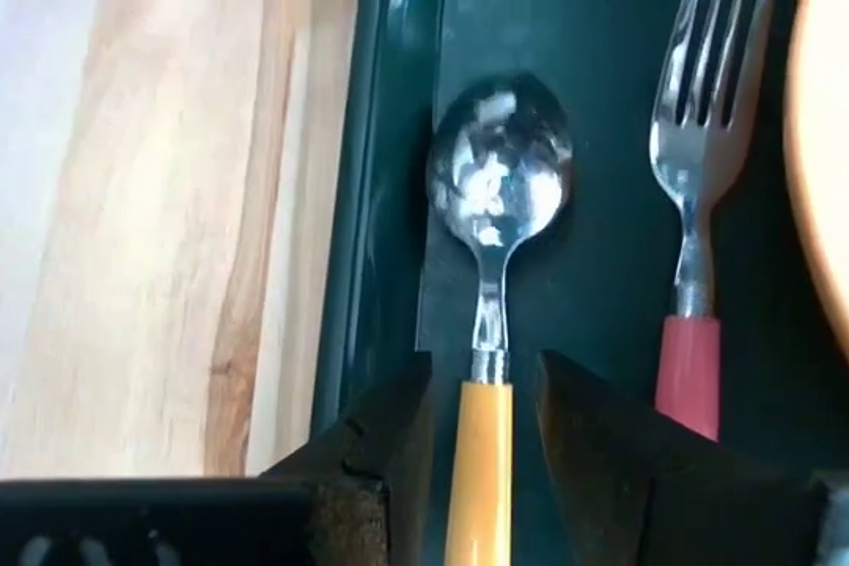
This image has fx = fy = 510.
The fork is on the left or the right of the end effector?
right

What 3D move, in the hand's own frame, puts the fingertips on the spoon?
0.6 cm right, 4.0 cm up and 4.4 cm forward

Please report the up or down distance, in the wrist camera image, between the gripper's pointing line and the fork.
4.5 cm up

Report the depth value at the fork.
13.2 cm

